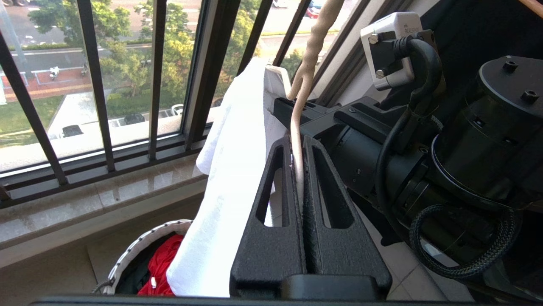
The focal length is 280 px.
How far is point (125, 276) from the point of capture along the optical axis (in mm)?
606

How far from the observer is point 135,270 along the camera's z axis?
2.025 feet

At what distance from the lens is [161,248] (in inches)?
24.95

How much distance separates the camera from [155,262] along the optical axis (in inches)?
24.18

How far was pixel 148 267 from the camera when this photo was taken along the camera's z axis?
0.613 metres

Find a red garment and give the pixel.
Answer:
(163, 265)

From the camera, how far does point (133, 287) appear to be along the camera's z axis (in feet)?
1.962
